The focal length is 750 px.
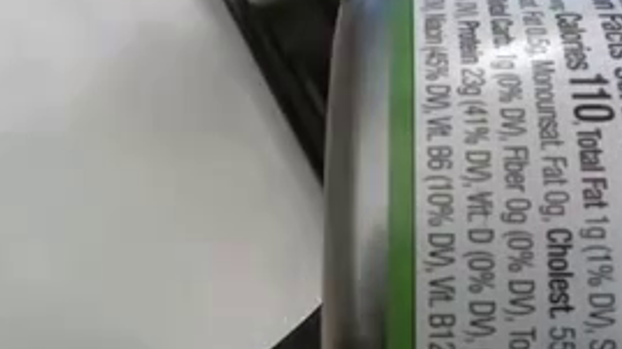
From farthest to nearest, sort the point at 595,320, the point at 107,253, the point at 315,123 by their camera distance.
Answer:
1. the point at 315,123
2. the point at 107,253
3. the point at 595,320

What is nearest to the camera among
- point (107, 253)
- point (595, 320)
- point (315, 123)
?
point (595, 320)

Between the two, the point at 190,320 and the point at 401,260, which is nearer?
the point at 401,260

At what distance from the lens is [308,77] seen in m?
0.511

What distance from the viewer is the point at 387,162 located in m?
0.060

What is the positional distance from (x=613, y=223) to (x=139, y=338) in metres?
0.347

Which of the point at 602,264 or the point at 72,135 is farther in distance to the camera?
the point at 72,135

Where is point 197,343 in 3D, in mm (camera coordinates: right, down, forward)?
(-59, 90, 406)

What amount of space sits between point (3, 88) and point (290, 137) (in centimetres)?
20.5

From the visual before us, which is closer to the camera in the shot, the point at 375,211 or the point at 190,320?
the point at 375,211

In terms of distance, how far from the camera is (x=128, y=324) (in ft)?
1.225

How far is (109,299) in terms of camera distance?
1.208 ft

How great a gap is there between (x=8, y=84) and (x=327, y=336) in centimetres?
32.6

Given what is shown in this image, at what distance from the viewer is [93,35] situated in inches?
15.73

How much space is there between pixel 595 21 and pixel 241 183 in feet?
1.323

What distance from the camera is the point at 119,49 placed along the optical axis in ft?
1.346

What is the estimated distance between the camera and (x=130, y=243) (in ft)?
1.268

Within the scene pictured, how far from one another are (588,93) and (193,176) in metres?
0.381

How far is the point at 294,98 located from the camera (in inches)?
20.20

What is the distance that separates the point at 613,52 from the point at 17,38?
1.124 feet

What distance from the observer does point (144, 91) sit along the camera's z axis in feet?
1.373

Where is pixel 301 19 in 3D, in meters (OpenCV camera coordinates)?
(-0.004, -0.100, 0.491)

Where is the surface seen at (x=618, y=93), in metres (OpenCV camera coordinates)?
(0.026, -0.007, 0.062)
